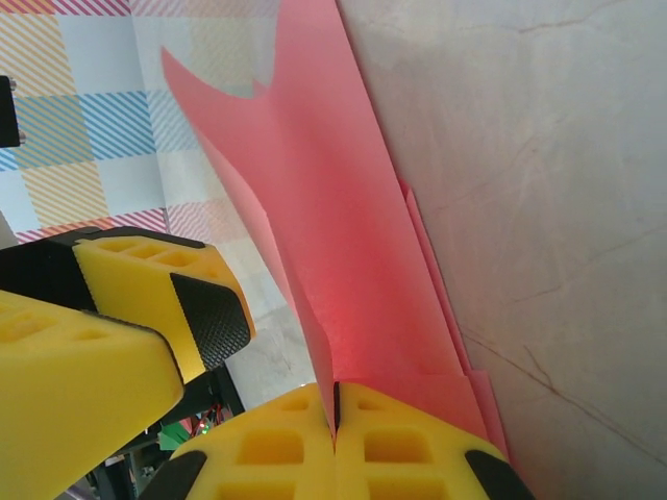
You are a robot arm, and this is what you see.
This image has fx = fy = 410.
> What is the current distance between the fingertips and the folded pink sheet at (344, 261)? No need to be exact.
0.03 m
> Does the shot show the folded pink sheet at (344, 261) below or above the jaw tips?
above
